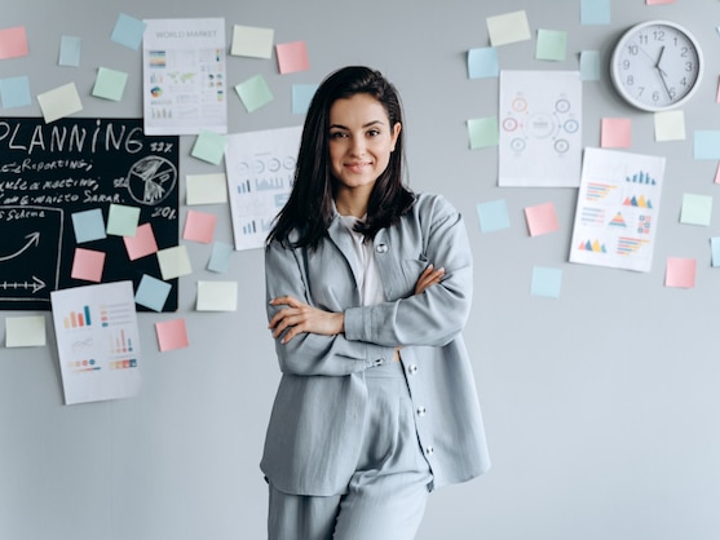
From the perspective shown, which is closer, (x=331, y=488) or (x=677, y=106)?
(x=331, y=488)

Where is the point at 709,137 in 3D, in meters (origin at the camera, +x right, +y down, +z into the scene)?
(1.04, -0.40, 2.81)

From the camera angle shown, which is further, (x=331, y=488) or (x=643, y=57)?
(x=643, y=57)

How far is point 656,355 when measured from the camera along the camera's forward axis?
2.83 m

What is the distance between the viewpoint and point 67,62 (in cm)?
280

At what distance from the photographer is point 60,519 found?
111 inches

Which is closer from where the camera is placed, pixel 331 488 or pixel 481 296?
pixel 331 488

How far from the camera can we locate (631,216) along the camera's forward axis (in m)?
2.81

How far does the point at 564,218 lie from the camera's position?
2814mm

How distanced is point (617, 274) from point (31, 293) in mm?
1752

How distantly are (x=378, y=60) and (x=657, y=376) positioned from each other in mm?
1264

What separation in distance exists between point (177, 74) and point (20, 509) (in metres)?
1.39

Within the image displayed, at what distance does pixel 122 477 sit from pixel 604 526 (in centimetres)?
146

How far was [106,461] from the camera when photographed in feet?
9.27

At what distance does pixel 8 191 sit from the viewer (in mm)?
2834

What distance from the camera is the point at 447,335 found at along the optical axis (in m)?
1.85

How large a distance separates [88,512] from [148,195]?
3.17ft

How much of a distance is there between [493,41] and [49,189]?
1394 mm

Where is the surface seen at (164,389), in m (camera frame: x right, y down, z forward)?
(-0.58, 0.36, 2.82)

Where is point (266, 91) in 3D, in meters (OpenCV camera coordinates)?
(-0.28, -0.53, 2.80)

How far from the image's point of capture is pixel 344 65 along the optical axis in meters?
2.80
